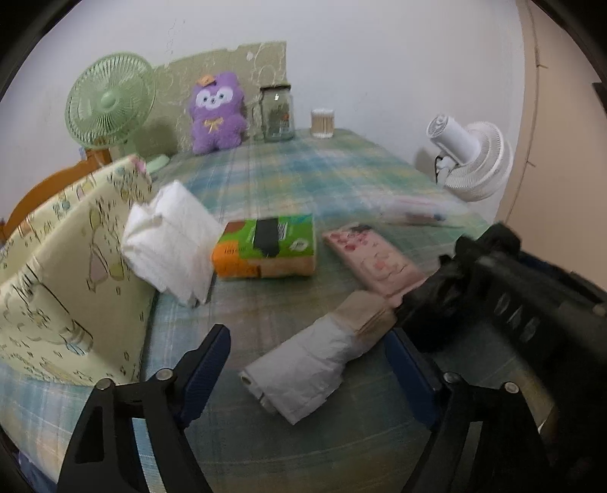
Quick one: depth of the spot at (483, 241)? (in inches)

4.4 inches

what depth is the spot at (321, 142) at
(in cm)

46.2 centimeters

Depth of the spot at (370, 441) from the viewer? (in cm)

8.5 centimeters

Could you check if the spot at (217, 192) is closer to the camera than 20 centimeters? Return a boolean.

false

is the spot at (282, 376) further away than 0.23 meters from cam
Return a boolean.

false

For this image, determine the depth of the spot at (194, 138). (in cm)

44.9 centimeters

